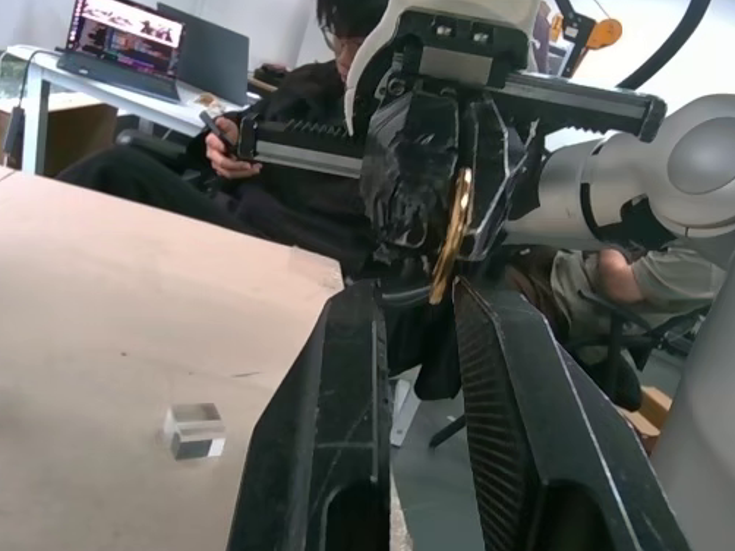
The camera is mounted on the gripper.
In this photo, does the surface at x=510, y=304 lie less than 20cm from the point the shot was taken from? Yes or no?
Yes.
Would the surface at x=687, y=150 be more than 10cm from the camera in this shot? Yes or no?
Yes.
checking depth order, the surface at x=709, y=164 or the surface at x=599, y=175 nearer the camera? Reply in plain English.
Of the surface at x=709, y=164 and the surface at x=599, y=175, the lower depth value goes to the surface at x=709, y=164.
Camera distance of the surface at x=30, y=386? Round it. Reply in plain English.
The camera is separated from the surface at x=30, y=386 by 34cm.
